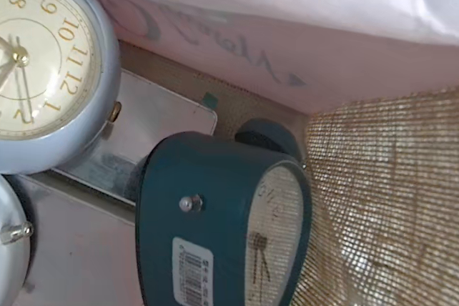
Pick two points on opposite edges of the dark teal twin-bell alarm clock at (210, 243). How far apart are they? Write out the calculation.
Physical size ≈ 8.4 cm
Endpoints: (137, 252), (308, 233)
Size in pixels = √((308 − 137)² + (252 − 233)²) = 172 px
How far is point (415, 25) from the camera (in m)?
0.098
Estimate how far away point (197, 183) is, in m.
0.209
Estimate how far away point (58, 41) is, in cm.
19.8
